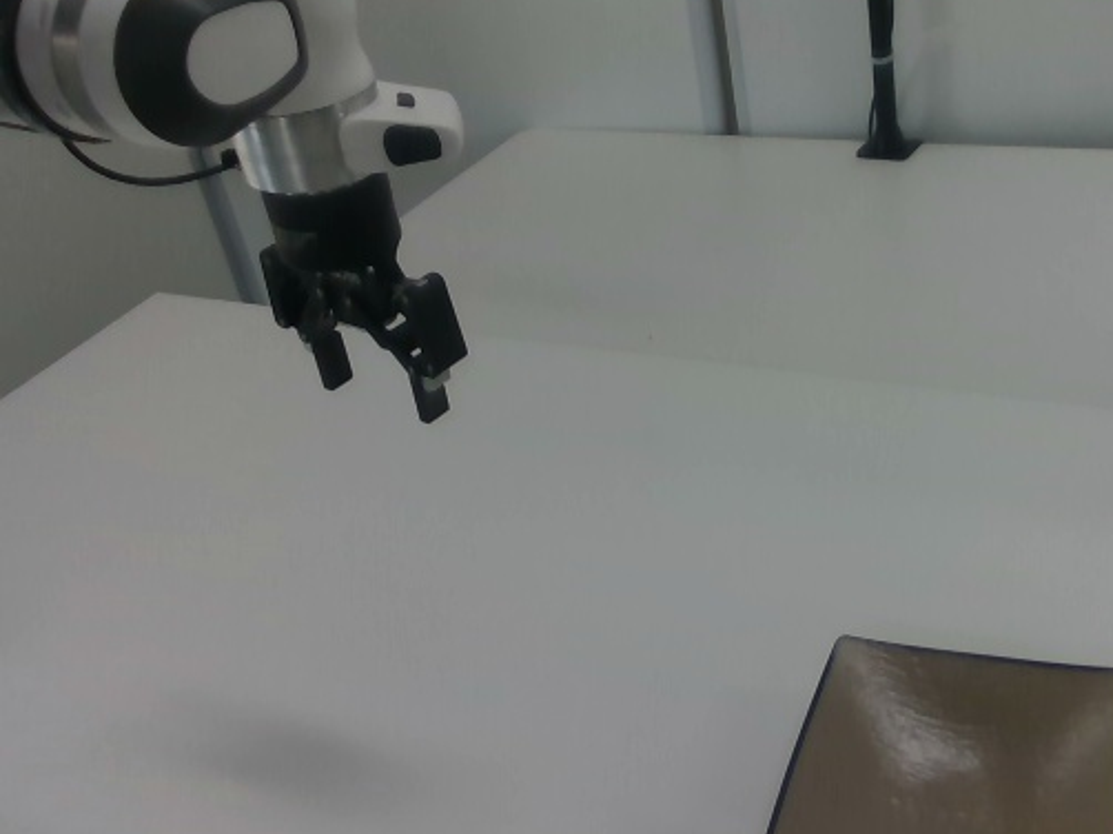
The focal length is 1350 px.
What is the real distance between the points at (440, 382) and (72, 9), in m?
0.307
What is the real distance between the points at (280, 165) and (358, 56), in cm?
7.7
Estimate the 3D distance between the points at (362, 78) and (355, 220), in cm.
8.3
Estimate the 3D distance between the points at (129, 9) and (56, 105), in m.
0.077
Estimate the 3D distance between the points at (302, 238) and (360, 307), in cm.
5.8
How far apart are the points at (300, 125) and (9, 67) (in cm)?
14.6
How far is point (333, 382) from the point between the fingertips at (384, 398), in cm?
4.4
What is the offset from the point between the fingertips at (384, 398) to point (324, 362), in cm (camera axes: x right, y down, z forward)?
-4.2, -2.4, 0.5
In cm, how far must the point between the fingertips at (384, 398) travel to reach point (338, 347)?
5.1
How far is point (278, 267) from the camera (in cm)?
87.9
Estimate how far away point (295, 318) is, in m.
0.907
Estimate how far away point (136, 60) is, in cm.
64.6
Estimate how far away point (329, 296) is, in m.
0.857
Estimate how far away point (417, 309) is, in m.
0.817
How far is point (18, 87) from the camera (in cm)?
68.8
